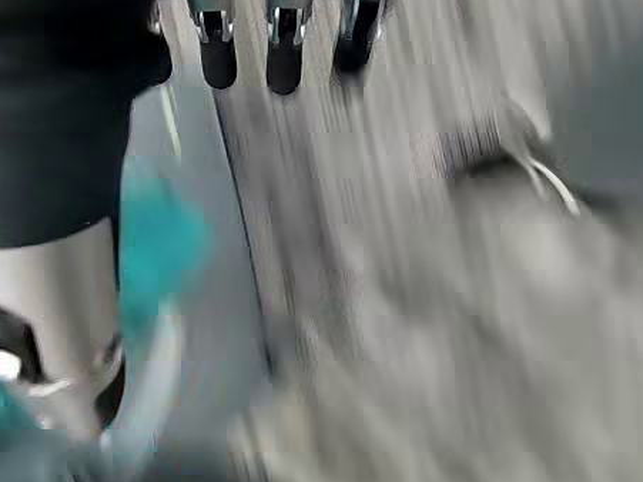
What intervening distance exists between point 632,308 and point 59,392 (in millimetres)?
546

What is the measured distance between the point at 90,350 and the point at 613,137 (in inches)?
20.23

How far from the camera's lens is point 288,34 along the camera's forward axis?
0.451 feet

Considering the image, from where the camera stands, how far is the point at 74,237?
0.058m

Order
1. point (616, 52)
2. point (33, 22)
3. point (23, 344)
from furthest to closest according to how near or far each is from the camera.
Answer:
point (616, 52)
point (23, 344)
point (33, 22)

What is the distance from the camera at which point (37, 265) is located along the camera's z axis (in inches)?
2.24

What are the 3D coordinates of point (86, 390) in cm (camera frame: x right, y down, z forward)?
(-4.4, 2.8, 7.9)

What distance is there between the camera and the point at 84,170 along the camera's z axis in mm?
52

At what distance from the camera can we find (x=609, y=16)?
1.492 feet

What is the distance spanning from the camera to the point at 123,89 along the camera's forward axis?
4.9cm

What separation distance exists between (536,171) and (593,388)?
9.18 inches

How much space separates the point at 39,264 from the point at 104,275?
0.012 m

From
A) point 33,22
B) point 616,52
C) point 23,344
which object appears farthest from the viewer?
point 616,52

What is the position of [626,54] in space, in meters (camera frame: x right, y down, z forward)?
(0.277, -0.172, 0.455)

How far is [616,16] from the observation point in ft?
1.489

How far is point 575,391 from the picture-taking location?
20.73 inches

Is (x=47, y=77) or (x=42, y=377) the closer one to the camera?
(x=47, y=77)

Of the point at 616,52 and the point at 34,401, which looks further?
the point at 616,52

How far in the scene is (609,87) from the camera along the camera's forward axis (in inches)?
18.18

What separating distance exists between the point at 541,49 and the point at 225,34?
445 mm

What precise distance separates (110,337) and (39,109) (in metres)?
0.047

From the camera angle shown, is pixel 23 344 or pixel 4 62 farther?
pixel 23 344

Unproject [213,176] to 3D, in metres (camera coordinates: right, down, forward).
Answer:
(-0.141, -0.085, 0.567)
